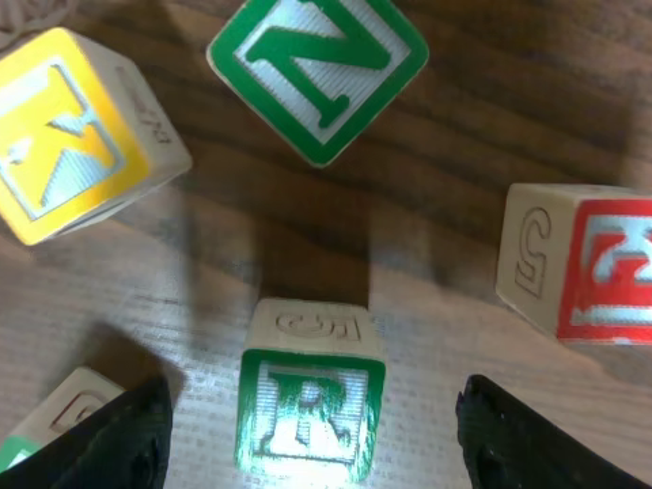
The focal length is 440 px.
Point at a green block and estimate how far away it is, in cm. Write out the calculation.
Location: (310, 394)
Opposite edges: (238, 410), (378, 423)
Size in the image = √((378 − 238)² + (423 − 410)²) = 141 px
Physical size ≈ 3.0 cm
Distance = focal length × physical size / size in the image = 440 × 3.0 / 141 = 9.4 cm
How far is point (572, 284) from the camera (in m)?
0.088
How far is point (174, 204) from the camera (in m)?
0.114
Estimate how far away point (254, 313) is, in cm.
12.0
